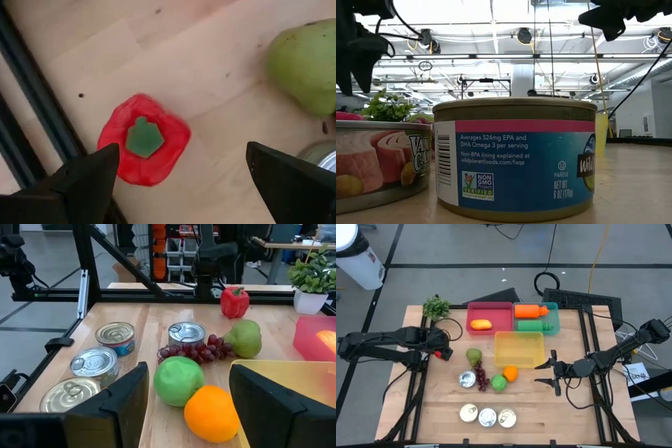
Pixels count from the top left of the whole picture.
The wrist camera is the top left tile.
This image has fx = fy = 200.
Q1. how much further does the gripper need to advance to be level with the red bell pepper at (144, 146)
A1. I'd say 3.6 cm.

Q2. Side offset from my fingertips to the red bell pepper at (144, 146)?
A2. 2.5 cm to the left or so.

